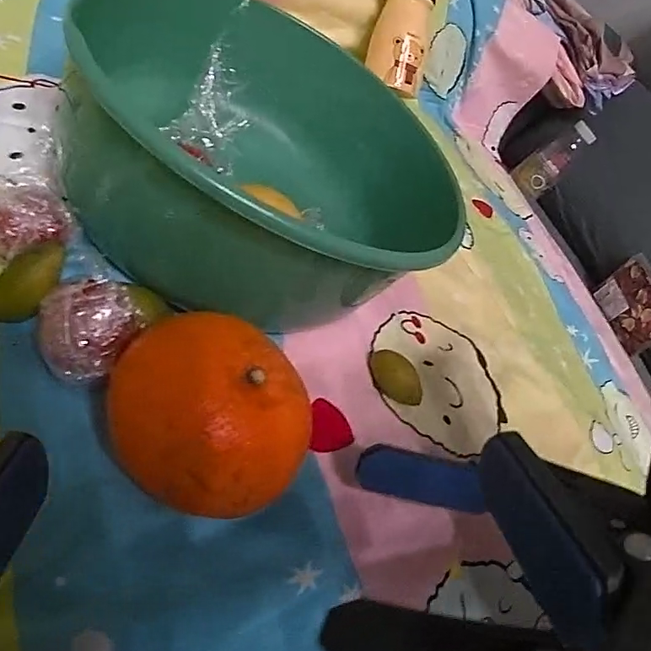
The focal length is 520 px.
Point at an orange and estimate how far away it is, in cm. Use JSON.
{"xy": [209, 409], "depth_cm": 13.2}
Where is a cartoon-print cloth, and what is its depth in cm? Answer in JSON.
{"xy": [130, 645], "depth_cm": 11.3}
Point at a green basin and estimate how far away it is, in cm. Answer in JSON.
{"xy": [326, 135], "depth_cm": 31.3}
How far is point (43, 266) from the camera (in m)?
0.158
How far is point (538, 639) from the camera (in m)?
0.080
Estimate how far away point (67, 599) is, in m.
0.114
